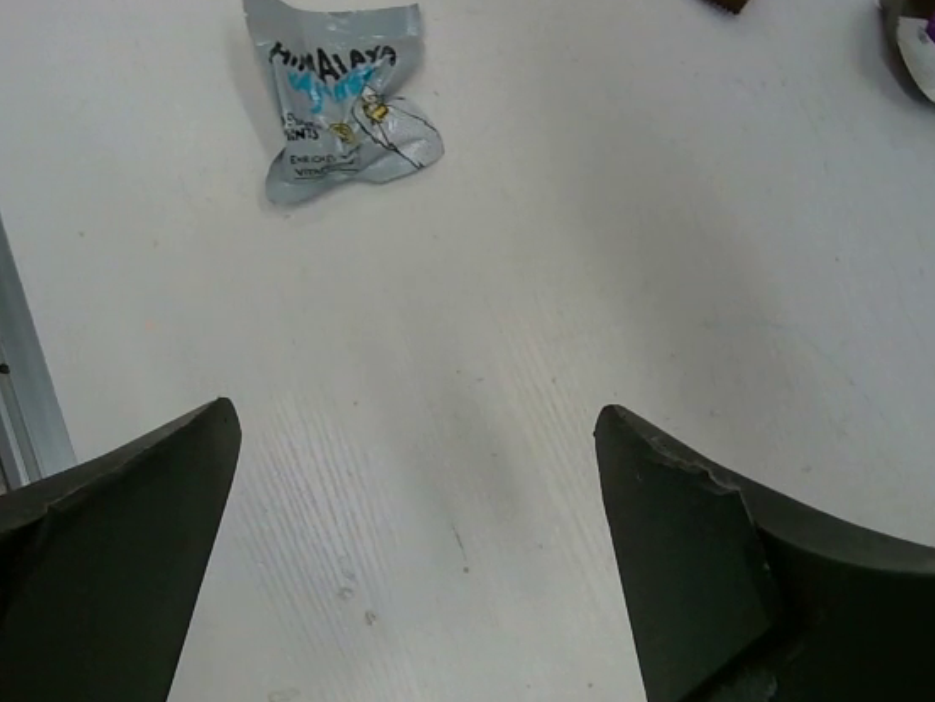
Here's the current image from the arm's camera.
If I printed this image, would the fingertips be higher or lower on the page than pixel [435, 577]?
Higher
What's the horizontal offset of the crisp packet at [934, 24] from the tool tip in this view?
Right: 21.2 centimeters
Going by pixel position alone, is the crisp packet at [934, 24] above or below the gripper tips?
Above
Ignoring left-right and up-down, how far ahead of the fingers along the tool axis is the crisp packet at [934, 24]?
20.1 centimeters
